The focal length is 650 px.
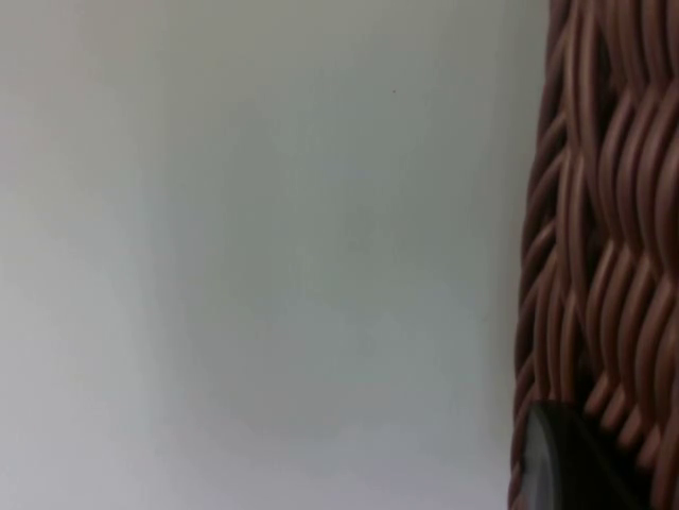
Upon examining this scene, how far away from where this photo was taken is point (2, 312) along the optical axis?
0.230 m

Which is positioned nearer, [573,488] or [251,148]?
[573,488]

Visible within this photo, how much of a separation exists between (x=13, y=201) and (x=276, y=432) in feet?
0.431

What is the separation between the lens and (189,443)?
0.845ft

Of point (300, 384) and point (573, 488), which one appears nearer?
point (573, 488)

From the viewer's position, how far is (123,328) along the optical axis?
0.797 ft

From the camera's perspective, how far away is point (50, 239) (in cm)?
23.1

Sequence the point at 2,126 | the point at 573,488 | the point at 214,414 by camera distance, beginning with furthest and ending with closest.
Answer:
the point at 214,414 > the point at 2,126 > the point at 573,488

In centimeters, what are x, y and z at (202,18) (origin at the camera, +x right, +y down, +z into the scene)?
(-5.0, -8.8, 23.2)

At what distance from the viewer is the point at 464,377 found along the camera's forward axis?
28.7 centimetres

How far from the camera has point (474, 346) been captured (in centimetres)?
28.6

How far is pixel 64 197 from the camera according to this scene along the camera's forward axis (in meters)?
0.229

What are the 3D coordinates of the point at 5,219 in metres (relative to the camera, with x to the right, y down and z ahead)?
(-0.116, -0.016, 0.226)

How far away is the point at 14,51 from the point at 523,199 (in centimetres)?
20.1

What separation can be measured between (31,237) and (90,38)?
7.1 cm

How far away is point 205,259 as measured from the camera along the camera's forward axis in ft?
0.809

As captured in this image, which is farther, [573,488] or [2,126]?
[2,126]

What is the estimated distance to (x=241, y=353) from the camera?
0.257 meters

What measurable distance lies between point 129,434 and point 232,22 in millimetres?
158

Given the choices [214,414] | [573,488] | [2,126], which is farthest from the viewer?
[214,414]

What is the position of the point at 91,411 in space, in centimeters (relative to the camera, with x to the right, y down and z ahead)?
(-9.4, 5.4, 24.5)

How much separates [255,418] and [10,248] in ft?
0.363

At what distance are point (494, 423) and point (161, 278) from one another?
160 mm
